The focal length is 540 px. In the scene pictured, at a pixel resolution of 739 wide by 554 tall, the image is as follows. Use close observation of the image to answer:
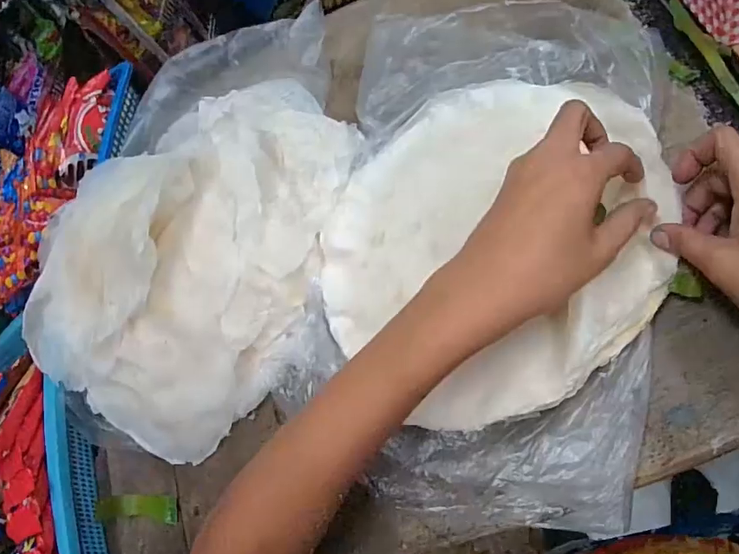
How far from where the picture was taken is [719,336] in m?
0.260

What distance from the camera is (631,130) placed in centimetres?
29.6

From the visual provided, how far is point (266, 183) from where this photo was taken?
0.399 metres

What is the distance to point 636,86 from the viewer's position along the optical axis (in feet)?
1.029

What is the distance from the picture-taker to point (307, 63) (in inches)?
18.40

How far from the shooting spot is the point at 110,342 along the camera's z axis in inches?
15.20

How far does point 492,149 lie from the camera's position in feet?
1.165

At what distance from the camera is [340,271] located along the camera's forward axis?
0.370 meters

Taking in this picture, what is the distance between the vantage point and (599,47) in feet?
1.091

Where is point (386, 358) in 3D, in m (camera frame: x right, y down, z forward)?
(0.008, 0.039, 0.258)

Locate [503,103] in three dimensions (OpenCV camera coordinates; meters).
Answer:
(0.091, -0.126, 0.362)

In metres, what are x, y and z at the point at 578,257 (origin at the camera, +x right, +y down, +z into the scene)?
(0.100, -0.010, 0.242)
